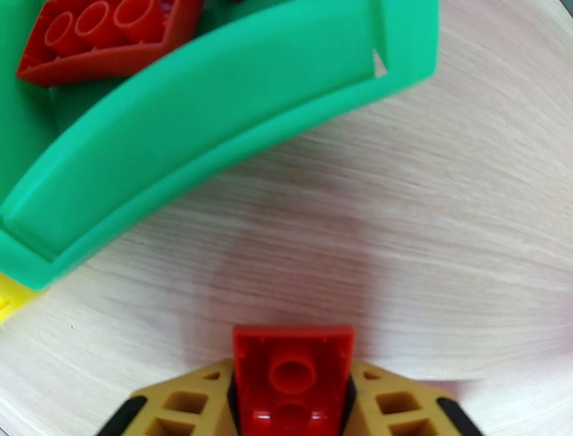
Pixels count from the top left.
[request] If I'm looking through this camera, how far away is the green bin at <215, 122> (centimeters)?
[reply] 5.1 centimeters
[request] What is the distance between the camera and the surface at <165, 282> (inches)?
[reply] 3.7 inches
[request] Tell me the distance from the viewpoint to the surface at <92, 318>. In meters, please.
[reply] 0.095 meters
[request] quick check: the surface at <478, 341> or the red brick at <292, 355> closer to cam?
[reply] the red brick at <292, 355>
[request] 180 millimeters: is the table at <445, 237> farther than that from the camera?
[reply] nope
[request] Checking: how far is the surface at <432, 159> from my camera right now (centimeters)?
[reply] 9.0 centimeters
